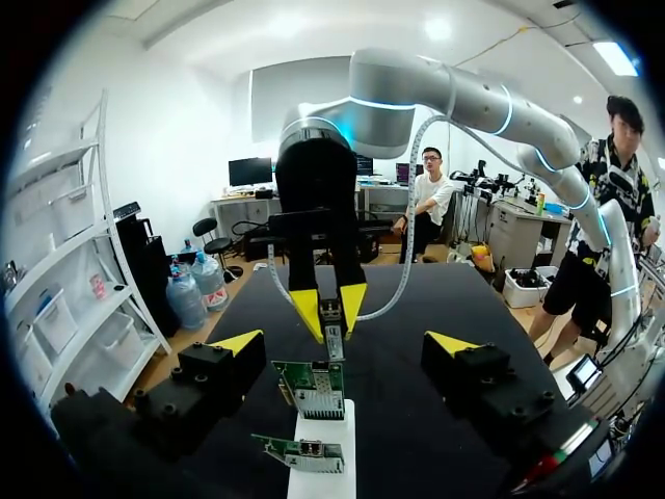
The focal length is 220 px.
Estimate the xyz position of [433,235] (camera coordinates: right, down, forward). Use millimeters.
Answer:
(810, -167, 1825)

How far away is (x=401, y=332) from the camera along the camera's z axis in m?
0.398

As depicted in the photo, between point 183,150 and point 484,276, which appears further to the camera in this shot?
point 183,150

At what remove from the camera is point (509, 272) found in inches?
59.02

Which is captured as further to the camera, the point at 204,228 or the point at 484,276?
the point at 204,228

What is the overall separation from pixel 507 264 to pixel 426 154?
120.3 cm

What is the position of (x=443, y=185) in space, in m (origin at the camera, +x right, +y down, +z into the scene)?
(0.845, -0.578, 1.639)

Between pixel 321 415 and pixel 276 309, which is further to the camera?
pixel 276 309

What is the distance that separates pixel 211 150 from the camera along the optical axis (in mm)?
2141

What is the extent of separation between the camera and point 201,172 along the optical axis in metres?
2.021

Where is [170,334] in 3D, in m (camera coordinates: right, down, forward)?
(-1.334, 0.621, 1.224)

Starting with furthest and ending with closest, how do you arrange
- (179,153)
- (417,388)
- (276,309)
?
(179,153) → (276,309) → (417,388)

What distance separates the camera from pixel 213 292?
1.508 metres

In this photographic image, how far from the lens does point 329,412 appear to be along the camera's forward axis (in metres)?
0.209

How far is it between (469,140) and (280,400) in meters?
3.249

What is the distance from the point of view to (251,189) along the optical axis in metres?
2.561

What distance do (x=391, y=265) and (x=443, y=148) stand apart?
8.657 ft

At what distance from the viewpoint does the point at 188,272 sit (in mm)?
1353

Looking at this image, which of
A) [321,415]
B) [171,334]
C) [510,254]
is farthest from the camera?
[510,254]

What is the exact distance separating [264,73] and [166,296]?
297.0 cm

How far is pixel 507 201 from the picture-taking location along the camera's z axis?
5.723ft

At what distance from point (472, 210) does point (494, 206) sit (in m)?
0.409

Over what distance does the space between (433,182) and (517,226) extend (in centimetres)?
83.8
